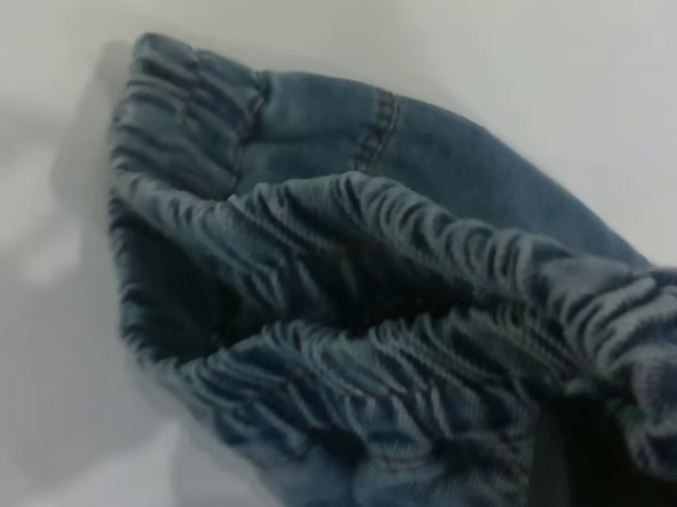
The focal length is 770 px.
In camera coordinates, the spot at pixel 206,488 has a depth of 26.3 cm.
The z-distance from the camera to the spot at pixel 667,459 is 10.7 cm.
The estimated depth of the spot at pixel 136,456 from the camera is 24.9 cm.
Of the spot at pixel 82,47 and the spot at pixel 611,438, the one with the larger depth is the spot at pixel 82,47.
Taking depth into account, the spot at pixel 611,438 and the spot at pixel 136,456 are 17.8 cm apart.
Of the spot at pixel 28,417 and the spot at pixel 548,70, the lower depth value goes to the spot at pixel 28,417.
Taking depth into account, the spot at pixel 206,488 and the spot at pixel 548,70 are 23.6 cm apart.
